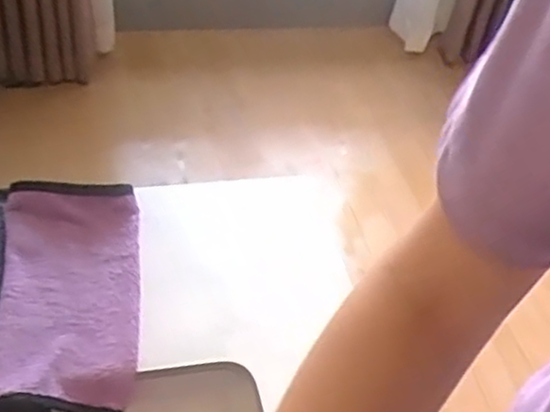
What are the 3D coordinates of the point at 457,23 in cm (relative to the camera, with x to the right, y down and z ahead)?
(58.6, -58.4, 229.8)

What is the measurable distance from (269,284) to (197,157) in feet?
1.374

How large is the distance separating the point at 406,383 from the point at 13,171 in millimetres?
2037

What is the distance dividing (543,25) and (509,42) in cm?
1.6

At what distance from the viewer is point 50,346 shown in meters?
0.453

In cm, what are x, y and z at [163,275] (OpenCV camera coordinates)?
(-29.4, 18.4, 184.1)

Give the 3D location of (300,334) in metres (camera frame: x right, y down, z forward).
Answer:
(0.078, 0.385, 2.073)

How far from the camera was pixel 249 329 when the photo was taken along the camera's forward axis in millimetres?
2000

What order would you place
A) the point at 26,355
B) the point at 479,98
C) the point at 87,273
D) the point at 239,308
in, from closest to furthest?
1. the point at 479,98
2. the point at 26,355
3. the point at 87,273
4. the point at 239,308

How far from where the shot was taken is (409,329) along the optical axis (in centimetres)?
30.3

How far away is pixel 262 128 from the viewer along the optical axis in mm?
2071

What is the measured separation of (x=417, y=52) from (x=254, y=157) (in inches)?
26.88

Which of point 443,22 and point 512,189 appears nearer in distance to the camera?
point 512,189

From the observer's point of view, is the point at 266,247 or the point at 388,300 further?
the point at 266,247

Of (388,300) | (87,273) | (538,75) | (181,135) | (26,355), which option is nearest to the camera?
(538,75)

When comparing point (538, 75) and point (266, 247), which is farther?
point (266, 247)

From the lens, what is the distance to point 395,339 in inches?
11.89

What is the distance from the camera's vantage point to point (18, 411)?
0.426m

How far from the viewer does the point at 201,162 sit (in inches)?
79.55

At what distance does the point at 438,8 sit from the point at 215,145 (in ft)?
2.763

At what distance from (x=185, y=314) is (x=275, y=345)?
1.125 feet

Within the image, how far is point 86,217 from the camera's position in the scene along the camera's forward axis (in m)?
0.533

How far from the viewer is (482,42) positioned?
2.359 meters
